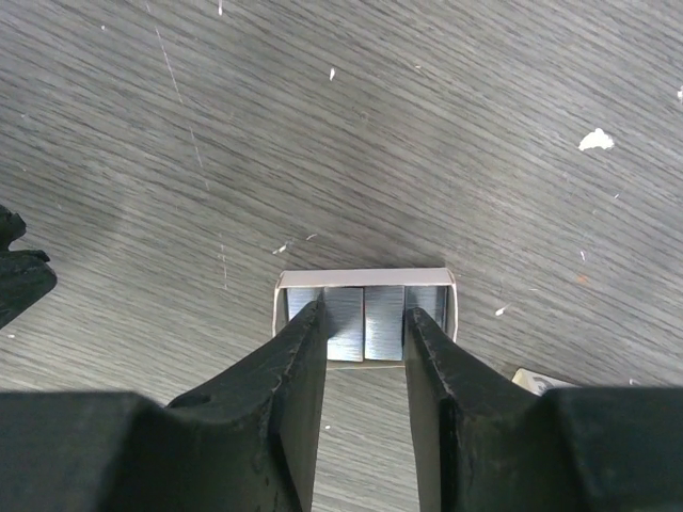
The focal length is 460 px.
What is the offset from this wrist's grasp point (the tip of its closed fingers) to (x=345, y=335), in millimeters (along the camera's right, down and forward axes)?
(-6, 6, 2)

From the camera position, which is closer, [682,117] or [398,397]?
[682,117]

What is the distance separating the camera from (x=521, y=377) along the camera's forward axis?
162 millimetres

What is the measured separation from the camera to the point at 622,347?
0.159m

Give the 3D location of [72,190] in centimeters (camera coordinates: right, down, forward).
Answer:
(-8.3, -2.0, 14.8)

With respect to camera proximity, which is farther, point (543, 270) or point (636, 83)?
point (543, 270)

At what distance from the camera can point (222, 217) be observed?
14.9 cm

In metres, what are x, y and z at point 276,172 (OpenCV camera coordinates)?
(-0.019, -0.026, 0.144)

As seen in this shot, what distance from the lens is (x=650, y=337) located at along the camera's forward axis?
15.8 cm

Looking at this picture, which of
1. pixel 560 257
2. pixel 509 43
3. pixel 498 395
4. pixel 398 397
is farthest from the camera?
pixel 398 397

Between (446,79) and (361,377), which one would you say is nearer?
(446,79)

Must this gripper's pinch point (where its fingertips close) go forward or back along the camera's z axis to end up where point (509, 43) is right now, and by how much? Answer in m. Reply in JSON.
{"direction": "back", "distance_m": 0.020}

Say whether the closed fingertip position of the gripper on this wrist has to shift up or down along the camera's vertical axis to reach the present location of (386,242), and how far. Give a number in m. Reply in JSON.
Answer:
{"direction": "up", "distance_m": 0.024}

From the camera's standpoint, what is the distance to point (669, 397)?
0.104 feet

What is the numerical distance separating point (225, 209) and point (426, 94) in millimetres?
71

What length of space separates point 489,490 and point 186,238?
126mm

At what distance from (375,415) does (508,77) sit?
4.91 inches

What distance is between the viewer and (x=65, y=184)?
0.148 meters

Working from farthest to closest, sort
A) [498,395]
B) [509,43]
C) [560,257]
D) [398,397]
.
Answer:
[398,397]
[560,257]
[509,43]
[498,395]

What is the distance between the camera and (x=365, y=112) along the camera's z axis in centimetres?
13.7

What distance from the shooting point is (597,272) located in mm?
150

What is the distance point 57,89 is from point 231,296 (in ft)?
0.258

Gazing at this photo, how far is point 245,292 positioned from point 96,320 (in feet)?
0.174

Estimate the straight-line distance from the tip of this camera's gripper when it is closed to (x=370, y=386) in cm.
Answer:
3.4

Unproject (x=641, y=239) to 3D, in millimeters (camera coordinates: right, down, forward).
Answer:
(100, -6, 146)

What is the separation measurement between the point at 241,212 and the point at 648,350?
15.2 centimetres

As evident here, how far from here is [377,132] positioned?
0.139 meters
